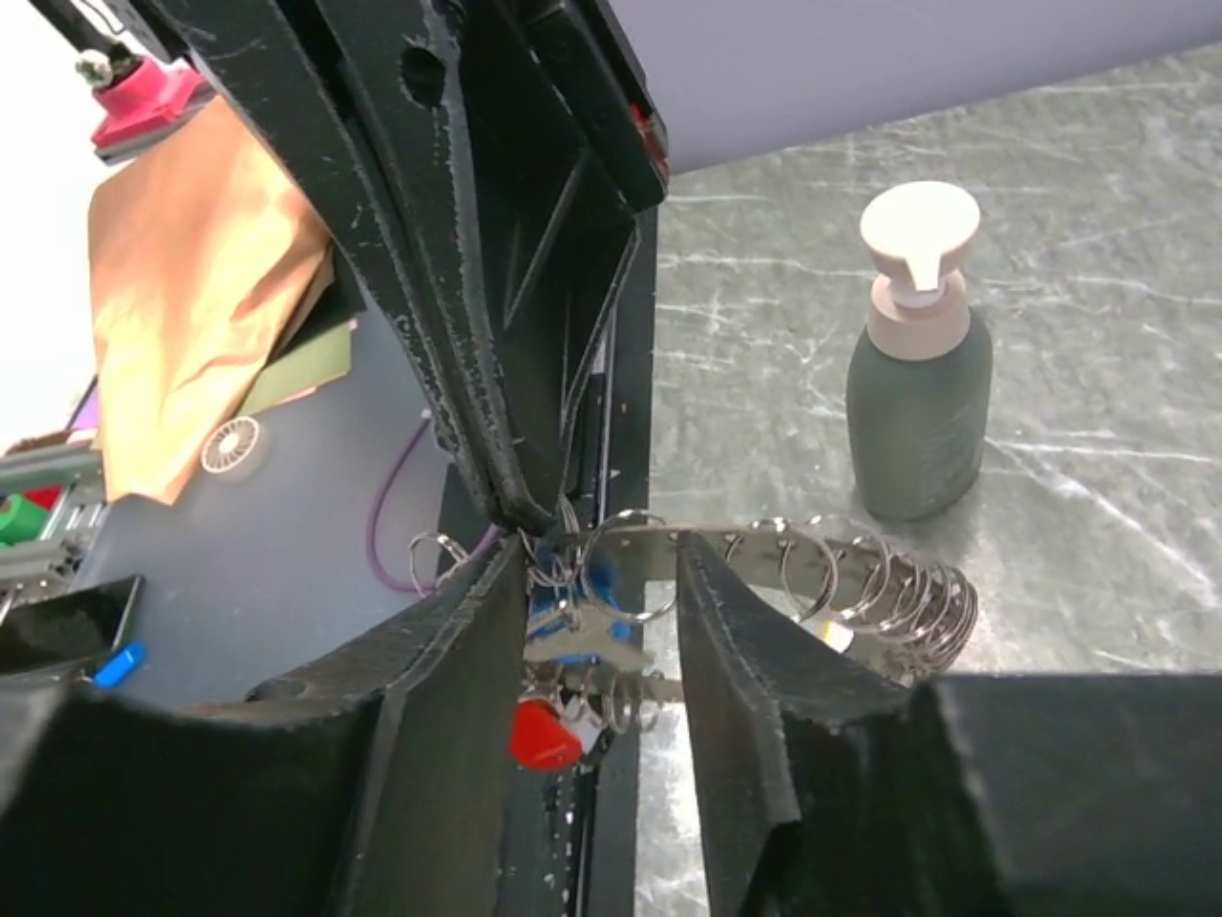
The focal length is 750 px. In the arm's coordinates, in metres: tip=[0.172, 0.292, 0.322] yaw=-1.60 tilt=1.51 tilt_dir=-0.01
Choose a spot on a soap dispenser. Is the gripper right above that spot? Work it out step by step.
Soap dispenser: pixel (917, 383)
Where the gripper would land: (794, 828)
Gap right in the picture: about 0.097 m
Gap up in the picture: about 0.171 m
Picture right, in the arm's axes = (cos(yaw), sin(yaw)) = (cos(-1.60), sin(-1.60)) = (-0.029, -1.000)
Picture up, in the arm's axes = (-sin(yaw), cos(yaw)) = (1.000, -0.029)
Move = gap right * picture right + gap up * picture up = 0.097 * (-0.029, -1.000) + 0.171 * (1.000, -0.029) = (0.168, -0.102) m
New position = tip + move = (0.172, 0.292) + (0.168, -0.102) = (0.340, 0.190) m
Distance to move = sqrt(0.168^2 + (-0.102)^2) = 0.197 m
Lined up (within 0.02 m)? 0.197 >= 0.02, so no
